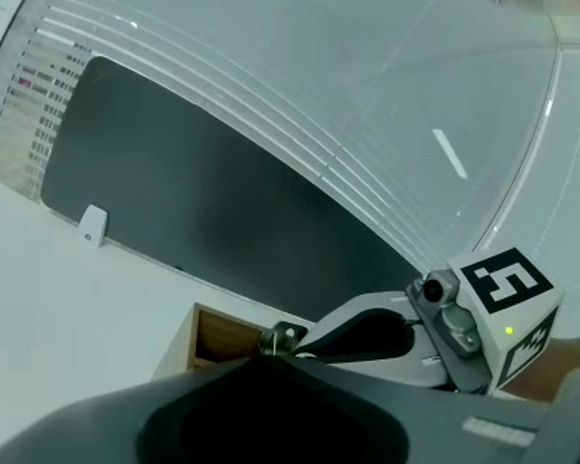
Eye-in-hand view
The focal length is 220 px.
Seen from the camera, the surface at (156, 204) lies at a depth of 28 cm.
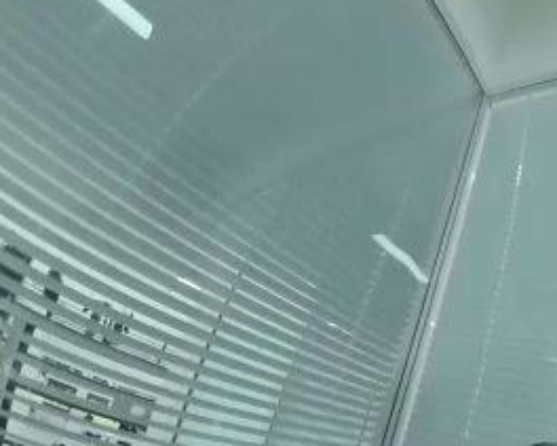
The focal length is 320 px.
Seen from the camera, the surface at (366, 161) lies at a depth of 66 cm.
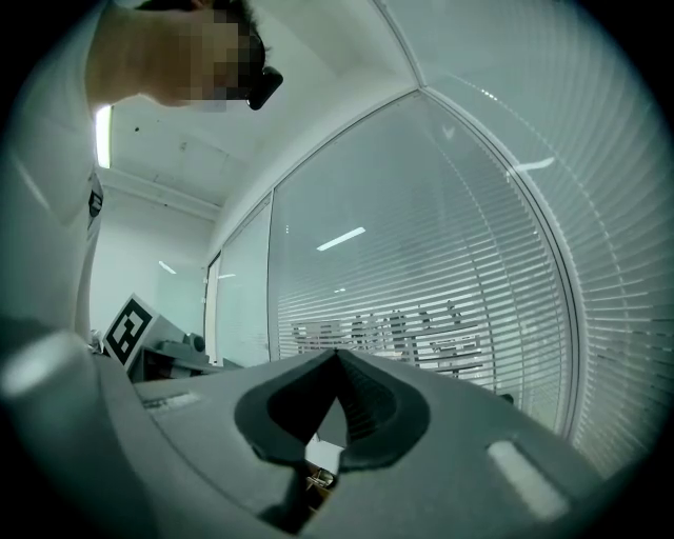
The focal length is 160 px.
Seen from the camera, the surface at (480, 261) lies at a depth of 35 cm.
